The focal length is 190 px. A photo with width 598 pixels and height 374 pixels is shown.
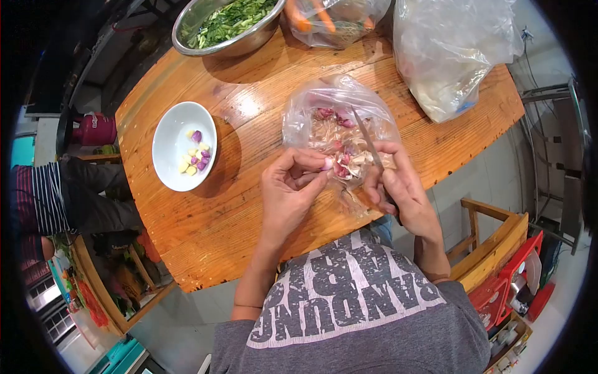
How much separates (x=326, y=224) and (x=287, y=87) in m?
0.253

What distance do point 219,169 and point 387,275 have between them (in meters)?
0.322

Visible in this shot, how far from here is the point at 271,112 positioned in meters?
0.312

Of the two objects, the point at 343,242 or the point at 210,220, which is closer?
the point at 343,242

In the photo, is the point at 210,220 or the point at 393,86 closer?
the point at 393,86

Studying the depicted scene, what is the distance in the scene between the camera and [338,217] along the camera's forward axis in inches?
12.88

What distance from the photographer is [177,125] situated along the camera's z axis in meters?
0.288

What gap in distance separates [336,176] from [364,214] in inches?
3.64

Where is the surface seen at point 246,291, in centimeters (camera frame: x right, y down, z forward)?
(-9.9, 17.9, 28.9)

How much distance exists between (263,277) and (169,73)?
1.615 ft

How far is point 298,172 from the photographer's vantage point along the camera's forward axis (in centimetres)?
25.9

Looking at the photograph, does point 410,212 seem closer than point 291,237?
Yes

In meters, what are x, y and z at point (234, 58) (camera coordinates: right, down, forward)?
(-0.132, -0.251, 0.291)

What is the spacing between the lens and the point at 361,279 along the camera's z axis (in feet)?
0.694

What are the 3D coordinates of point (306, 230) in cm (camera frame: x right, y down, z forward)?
(0.6, 7.6, 33.5)

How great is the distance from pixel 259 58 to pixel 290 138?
0.188 meters

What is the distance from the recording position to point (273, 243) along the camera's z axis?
237mm

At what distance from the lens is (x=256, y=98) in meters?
0.308

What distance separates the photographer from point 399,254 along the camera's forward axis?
0.232 metres

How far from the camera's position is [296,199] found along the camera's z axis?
224mm

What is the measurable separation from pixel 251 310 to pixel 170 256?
26.1 cm
